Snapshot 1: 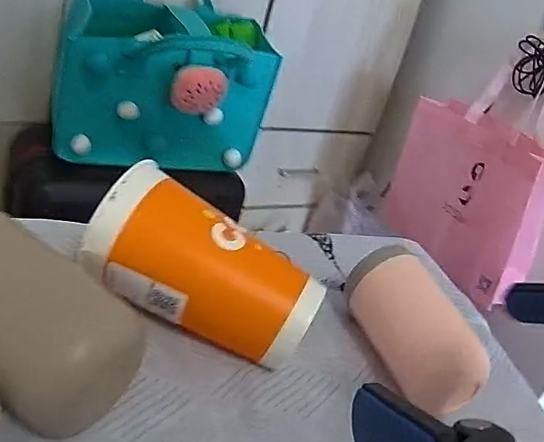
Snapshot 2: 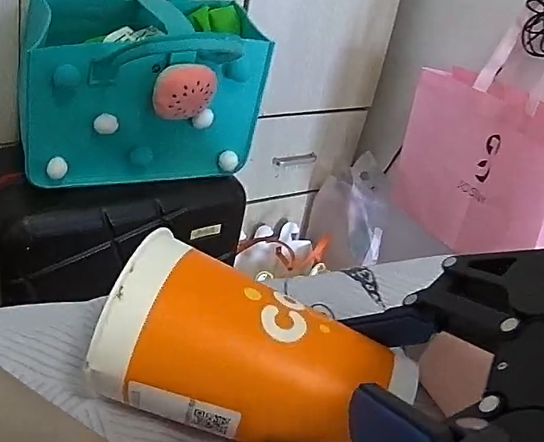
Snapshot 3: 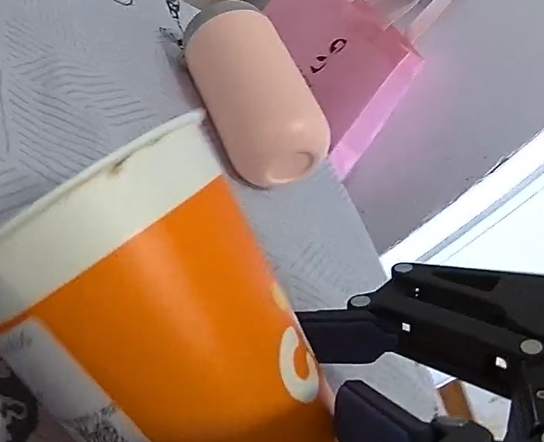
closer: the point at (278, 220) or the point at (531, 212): point at (278, 220)
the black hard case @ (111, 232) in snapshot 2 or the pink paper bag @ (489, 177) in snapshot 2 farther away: pink paper bag
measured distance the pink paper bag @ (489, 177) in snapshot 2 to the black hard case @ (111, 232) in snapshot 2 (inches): 21.8
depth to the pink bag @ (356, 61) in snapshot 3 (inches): 33.9
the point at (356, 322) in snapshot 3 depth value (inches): 7.0
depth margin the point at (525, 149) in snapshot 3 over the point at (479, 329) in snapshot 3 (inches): 23.2
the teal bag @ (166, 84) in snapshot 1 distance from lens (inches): 27.7
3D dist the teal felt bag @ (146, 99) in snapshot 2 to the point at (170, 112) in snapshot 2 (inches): 1.2
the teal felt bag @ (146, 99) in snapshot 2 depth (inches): 24.3
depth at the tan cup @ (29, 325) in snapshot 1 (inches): 8.9
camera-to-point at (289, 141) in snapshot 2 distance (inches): 42.2
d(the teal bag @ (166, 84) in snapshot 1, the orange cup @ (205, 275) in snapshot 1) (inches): 17.8
